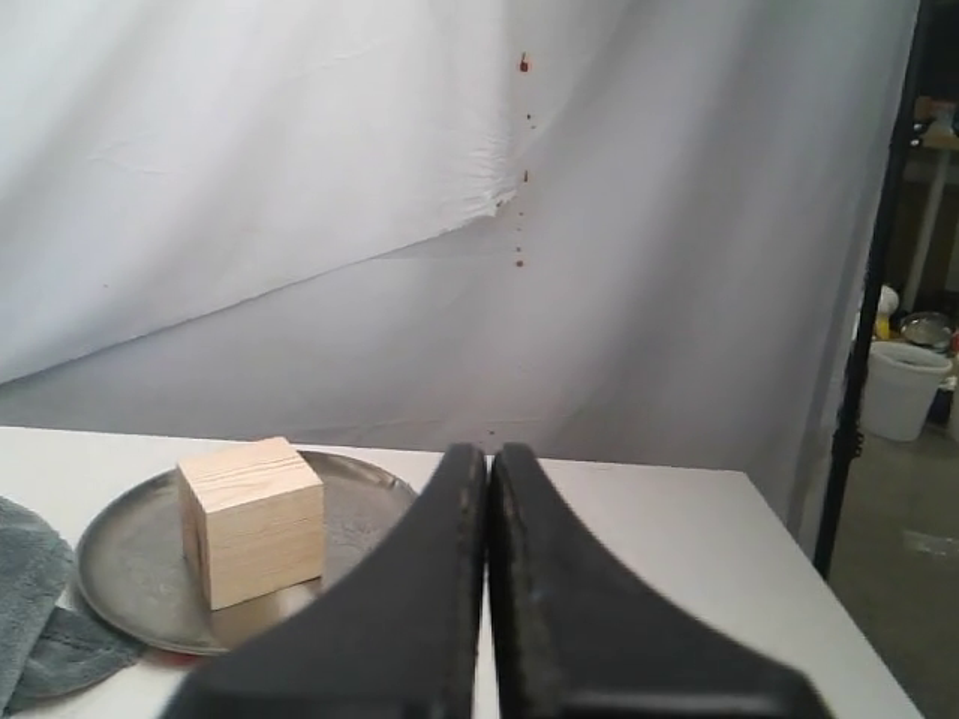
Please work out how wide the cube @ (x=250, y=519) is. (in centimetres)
10.2
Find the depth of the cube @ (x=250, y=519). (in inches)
20.0
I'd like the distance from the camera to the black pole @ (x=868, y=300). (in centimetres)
99.6
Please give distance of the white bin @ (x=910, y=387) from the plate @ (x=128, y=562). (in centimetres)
286.6
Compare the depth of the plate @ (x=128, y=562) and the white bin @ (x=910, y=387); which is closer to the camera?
plate
